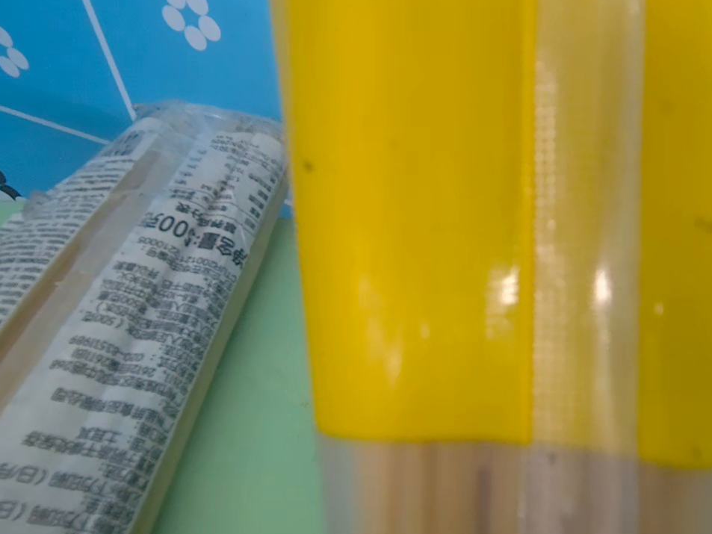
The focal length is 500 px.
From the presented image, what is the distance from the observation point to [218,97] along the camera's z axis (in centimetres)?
40.4

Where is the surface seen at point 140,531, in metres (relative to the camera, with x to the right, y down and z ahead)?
(-0.054, 0.066, 0.155)

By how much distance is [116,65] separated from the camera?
423mm

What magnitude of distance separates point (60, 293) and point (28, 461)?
51 millimetres

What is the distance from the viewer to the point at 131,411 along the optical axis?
6.44 inches

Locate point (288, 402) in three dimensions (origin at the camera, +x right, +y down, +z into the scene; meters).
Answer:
(-0.021, 0.045, 0.190)

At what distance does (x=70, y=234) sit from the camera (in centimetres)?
20.2

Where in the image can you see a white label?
[24, 402]

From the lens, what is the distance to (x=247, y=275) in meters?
0.218

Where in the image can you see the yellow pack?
[521, 149]

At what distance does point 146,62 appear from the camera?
1.341ft

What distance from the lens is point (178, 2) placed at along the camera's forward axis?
14.41 inches

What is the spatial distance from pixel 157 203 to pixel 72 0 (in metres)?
0.256

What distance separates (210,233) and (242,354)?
0.044 metres

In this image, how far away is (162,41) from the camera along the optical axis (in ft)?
1.283
